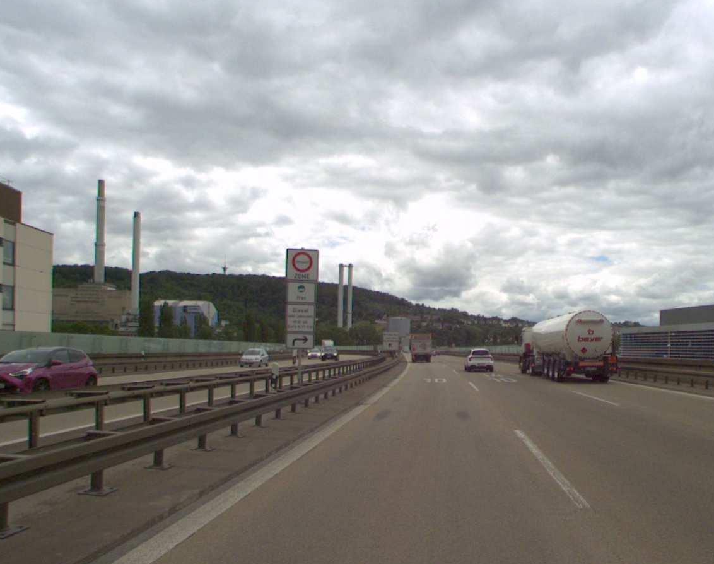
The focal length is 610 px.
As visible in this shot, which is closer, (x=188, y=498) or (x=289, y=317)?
(x=188, y=498)

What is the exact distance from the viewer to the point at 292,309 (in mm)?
16534

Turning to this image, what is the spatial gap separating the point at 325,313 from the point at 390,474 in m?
9.14

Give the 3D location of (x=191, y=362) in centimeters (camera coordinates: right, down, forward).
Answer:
(-1155, 587, 4599)

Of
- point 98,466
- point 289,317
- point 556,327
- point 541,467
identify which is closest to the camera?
point 98,466

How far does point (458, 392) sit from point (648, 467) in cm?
1511

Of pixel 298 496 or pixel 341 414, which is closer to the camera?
pixel 298 496

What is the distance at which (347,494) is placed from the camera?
6522mm

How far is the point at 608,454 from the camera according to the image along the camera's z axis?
330 inches

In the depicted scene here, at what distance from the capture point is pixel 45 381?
1801cm

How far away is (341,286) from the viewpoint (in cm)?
1656

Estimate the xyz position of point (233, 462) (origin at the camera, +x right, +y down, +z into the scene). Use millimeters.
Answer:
(-1586, 2384, 8280)

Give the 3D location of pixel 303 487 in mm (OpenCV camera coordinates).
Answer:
(-573, 2327, 6966)

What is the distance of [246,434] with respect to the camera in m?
10.7

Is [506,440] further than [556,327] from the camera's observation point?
No

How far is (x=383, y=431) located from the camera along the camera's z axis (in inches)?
462

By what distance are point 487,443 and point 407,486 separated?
3363mm

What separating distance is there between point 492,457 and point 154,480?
444cm

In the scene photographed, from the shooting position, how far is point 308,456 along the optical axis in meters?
9.08

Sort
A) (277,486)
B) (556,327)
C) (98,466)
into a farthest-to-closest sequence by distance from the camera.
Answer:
1. (556,327)
2. (277,486)
3. (98,466)

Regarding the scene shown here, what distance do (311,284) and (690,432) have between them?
9.96 m

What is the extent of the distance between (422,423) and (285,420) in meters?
2.87

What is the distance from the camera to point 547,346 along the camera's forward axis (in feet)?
102
